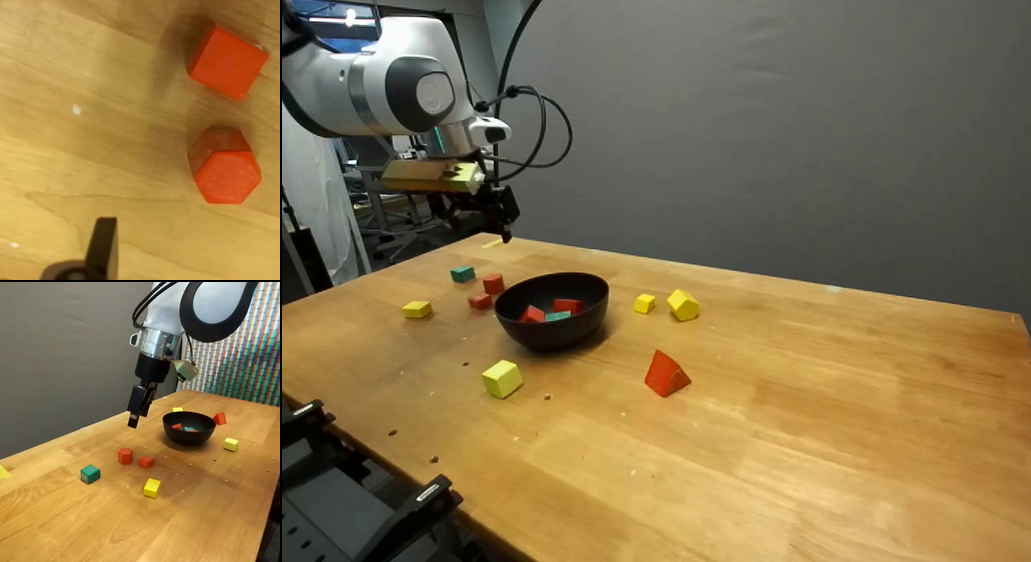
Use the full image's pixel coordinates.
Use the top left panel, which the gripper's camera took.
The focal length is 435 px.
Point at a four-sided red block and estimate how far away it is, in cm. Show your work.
Position in the image: (231, 63)
Edge pixels: (197, 48), (255, 78)
Span in the image = √((255 − 197)² + (78 − 48)²) = 65 px
Actual span ≈ 3.4 cm
Distance from the camera = focal length × actual span ÷ span in the image = 435 × 3.4 ÷ 65 = 22.8 cm
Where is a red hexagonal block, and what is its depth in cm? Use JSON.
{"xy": [226, 172], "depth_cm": 23.7}
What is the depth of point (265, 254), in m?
0.314
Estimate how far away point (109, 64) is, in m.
0.230
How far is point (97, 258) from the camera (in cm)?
12.6
